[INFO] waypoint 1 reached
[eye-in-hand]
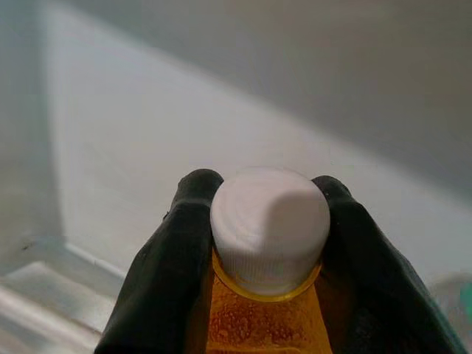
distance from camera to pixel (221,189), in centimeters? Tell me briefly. Depth: 7.4 cm.
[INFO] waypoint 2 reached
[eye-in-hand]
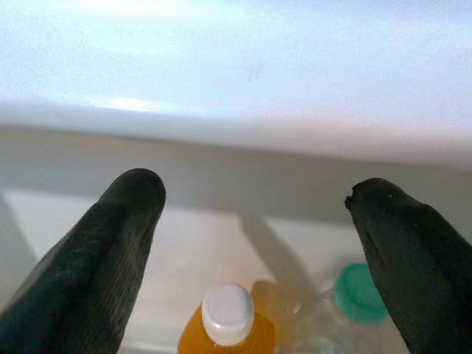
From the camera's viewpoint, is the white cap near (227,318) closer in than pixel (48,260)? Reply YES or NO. NO
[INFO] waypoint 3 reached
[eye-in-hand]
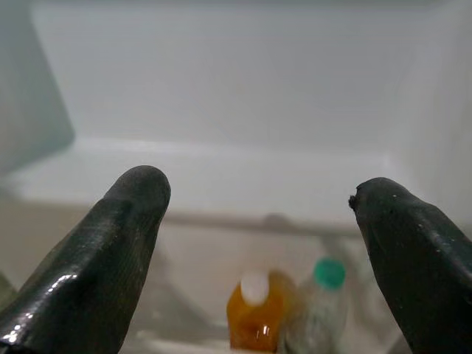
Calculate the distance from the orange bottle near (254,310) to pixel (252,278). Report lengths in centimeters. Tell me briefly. It's about 3.2 cm.
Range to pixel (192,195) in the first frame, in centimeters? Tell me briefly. It's roughly 7.6 cm from the lens.
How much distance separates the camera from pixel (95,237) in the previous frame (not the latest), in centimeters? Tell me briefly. Close to 6.2 cm.
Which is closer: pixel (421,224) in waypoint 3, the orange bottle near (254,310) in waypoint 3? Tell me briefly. Pixel (421,224) in waypoint 3 is nearer the lens.
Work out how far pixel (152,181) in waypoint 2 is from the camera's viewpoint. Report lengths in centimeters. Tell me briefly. It's 9.4 cm away.
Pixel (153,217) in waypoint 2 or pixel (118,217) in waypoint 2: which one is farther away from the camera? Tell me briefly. The farther one is pixel (153,217) in waypoint 2.
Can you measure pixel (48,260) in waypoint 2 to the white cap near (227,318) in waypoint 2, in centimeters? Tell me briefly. About 11.7 cm, straight-line.
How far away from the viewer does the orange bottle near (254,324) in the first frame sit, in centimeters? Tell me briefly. I'd say 8.3 cm.
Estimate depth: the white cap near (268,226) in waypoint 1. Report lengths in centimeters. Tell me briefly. 6.5 cm.
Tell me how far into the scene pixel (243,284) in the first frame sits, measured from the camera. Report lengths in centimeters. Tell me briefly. 7.2 cm, roughly.
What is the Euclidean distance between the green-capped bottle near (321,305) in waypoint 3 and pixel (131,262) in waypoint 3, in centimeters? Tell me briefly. roughly 27.4 cm
